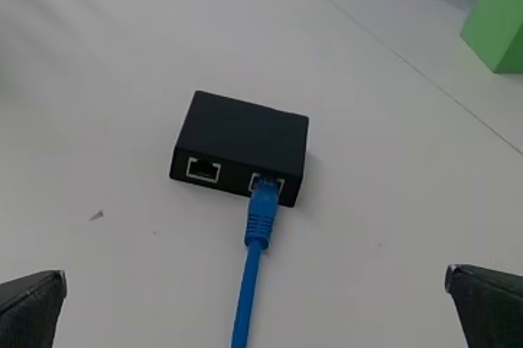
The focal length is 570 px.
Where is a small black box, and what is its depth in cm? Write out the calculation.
Position in the image: (231, 142)
Edges: (181, 133), (304, 163)
Size in the image = sqrt((304 - 181)**2 + (163 - 133)**2) = 127 px
Actual size ~ 5.4 cm
Depth = focal length * actual size / size in the image = 570 * 5.4 / 127 = 24.2 cm
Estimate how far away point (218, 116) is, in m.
0.26
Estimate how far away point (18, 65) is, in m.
0.29
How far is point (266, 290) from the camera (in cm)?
21.5
